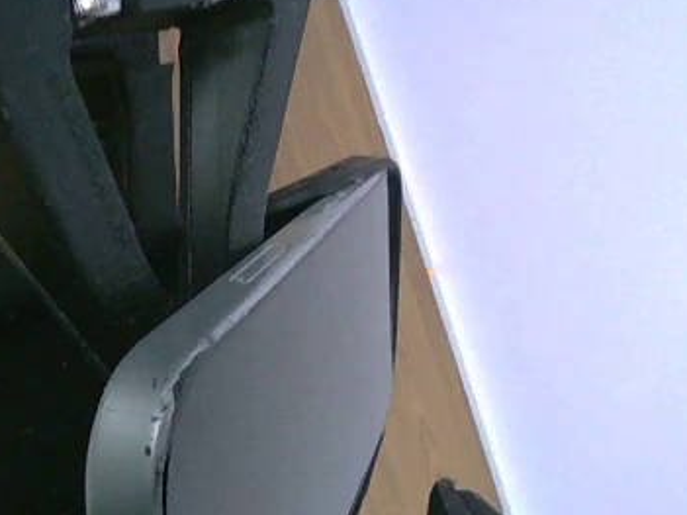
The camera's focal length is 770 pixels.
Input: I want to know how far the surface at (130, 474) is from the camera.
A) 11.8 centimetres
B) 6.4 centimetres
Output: B
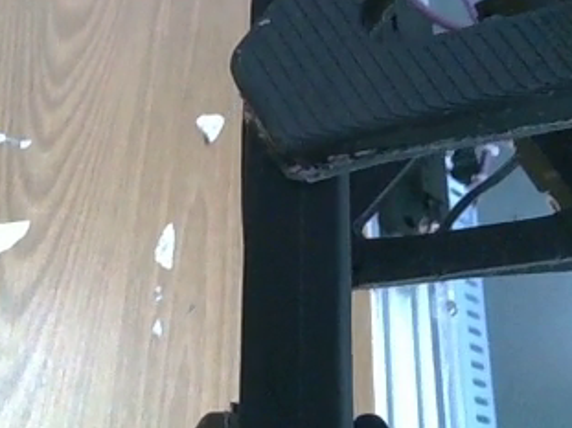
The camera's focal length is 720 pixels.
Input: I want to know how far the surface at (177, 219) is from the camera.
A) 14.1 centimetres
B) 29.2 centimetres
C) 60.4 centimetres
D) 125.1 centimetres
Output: B
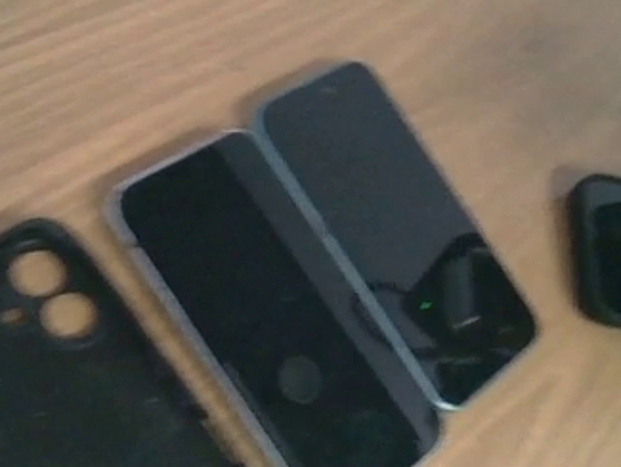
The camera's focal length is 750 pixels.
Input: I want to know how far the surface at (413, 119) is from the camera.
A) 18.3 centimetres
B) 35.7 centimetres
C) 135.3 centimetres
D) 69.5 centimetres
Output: B
